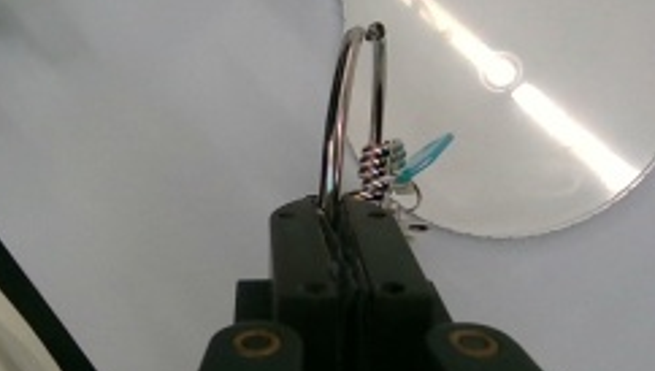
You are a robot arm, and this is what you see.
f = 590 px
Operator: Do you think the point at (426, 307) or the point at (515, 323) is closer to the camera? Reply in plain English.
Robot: The point at (426, 307), by the look of it.
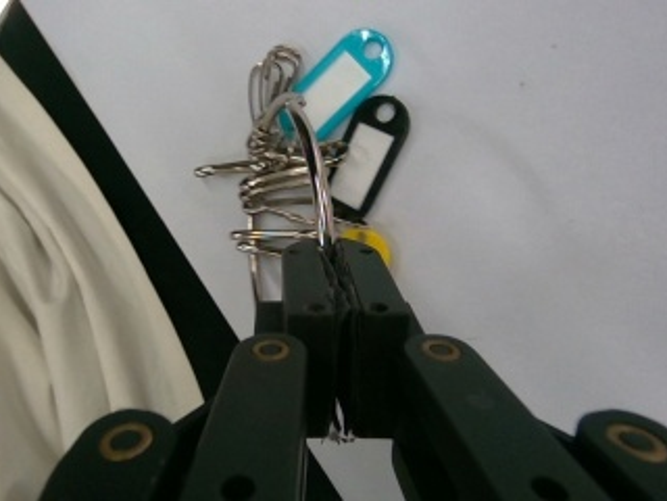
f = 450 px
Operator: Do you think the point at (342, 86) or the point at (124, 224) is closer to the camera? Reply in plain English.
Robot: The point at (342, 86), by the look of it.
